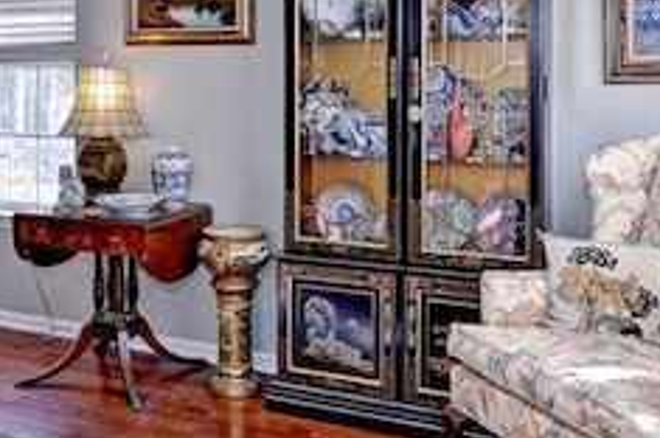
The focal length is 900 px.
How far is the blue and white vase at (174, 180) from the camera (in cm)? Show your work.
Opposite edges: (171, 144), (171, 208)
Physical span ≈ 28.1 cm
Span in the image = 208 - 144 = 64 px
Depth = focal length × physical span / span in the image = 900 × 28.1 / 64 = 395.2 cm
